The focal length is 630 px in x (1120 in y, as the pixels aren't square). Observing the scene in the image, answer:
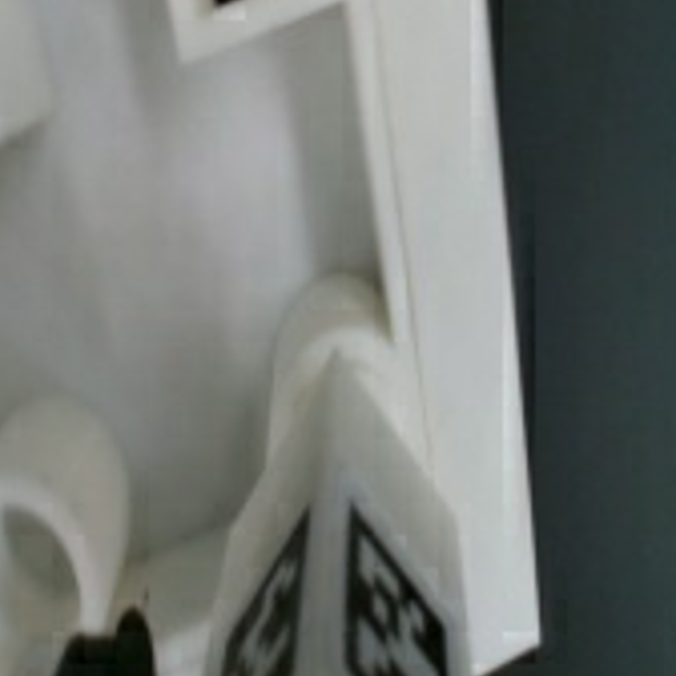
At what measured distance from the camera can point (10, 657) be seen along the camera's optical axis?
0.468 ft

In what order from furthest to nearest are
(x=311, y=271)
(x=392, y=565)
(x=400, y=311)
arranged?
(x=311, y=271), (x=400, y=311), (x=392, y=565)

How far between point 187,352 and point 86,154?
3.3 cm

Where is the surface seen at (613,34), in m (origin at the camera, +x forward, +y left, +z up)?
(0.149, -0.066, 0.041)

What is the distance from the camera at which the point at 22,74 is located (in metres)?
0.13

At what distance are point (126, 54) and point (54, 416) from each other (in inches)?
1.89

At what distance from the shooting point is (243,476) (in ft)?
0.52

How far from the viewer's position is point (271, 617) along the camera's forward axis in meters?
0.09

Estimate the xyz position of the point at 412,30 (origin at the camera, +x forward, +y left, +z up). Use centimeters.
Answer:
(11.8, -1.4, 3.2)

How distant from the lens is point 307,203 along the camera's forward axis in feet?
0.49

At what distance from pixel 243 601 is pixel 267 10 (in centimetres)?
6.2

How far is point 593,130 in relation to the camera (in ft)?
0.50

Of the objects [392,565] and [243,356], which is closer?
[392,565]

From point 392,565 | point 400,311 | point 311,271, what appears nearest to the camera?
point 392,565

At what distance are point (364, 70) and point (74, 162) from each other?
0.224 feet

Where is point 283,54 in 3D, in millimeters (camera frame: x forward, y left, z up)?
(143, 12, 36)

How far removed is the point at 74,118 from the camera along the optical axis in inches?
5.65

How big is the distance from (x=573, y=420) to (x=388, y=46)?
8.4 centimetres

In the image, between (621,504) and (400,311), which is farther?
(621,504)

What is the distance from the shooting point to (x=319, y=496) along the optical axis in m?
0.09

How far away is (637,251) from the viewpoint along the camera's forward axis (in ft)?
0.52

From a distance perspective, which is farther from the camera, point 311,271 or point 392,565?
point 311,271
